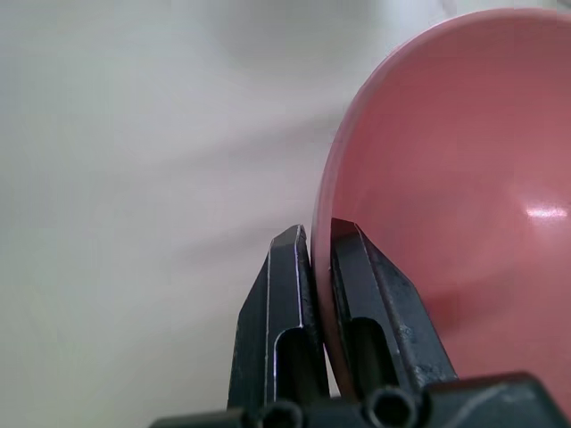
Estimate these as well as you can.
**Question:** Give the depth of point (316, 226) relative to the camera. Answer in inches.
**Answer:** Looks like 3.0 in.

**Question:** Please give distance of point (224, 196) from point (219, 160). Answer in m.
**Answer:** Around 0.020 m, point to point.

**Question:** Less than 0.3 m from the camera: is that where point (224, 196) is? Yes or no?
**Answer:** Yes.

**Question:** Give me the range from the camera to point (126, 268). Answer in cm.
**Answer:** I'd say 15.7 cm.

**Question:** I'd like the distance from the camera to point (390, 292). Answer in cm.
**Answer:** The camera is 6.6 cm from point (390, 292).

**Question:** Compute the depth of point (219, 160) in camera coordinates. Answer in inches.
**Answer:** It's about 7.3 in away.

